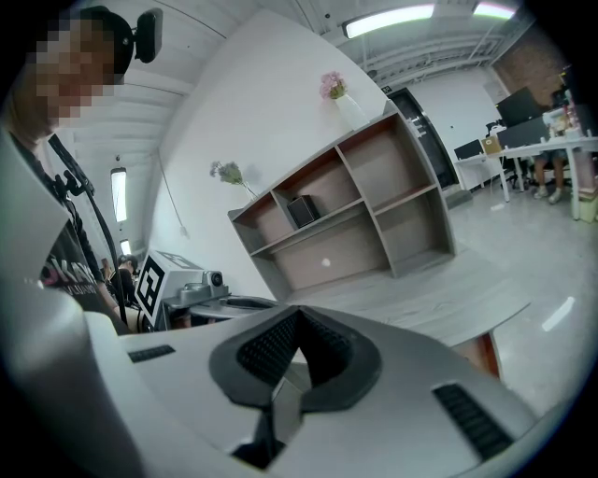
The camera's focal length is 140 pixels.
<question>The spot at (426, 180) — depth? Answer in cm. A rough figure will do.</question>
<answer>The range from the camera to the spot at (426, 180) is 35 centimeters.</answer>
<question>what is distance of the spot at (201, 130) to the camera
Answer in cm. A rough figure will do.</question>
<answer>From the viewpoint of this photo, the spot at (201, 130) is 75 centimeters away.</answer>
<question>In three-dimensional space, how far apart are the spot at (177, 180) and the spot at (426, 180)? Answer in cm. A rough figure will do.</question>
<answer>In the real scene, the spot at (177, 180) and the spot at (426, 180) are separated by 172 centimeters, point to point.</answer>
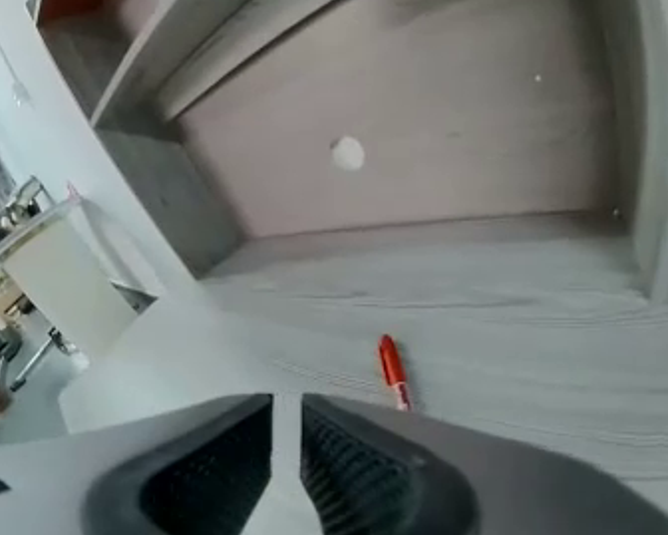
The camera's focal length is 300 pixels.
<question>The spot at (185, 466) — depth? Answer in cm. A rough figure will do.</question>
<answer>The range from the camera to the spot at (185, 466) is 6 centimeters.</answer>
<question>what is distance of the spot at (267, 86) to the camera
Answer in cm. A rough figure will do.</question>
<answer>From the viewpoint of this photo, the spot at (267, 86) is 35 centimeters away.</answer>
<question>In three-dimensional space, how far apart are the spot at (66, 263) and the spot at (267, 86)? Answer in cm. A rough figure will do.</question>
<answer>In the real scene, the spot at (66, 263) and the spot at (267, 86) are separated by 88 centimeters, point to point.</answer>
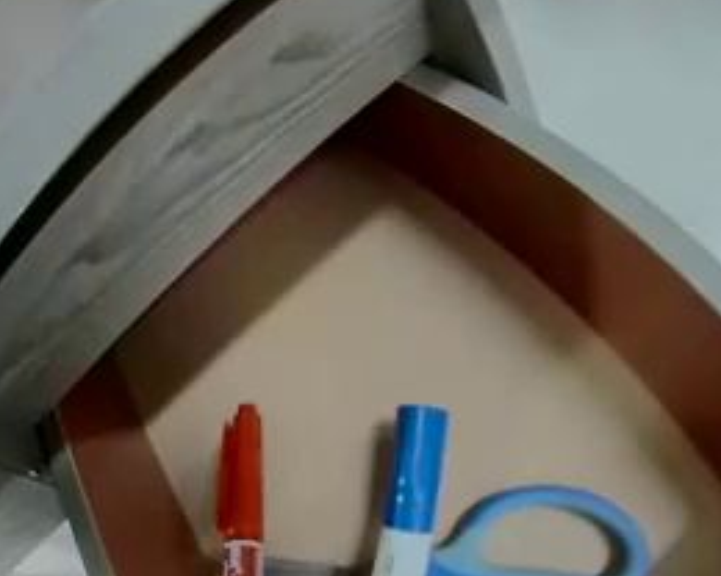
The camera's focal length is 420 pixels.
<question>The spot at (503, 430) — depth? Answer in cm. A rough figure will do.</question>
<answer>The range from the camera to the spot at (503, 430) is 15 centimeters.</answer>
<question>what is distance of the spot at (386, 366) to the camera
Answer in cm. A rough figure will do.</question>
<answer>From the viewpoint of this photo, the spot at (386, 366) is 17 centimeters away.</answer>
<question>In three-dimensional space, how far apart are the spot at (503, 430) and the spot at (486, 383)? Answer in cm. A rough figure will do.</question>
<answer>In the real scene, the spot at (503, 430) and the spot at (486, 383) are separated by 2 centimeters, point to point.</answer>
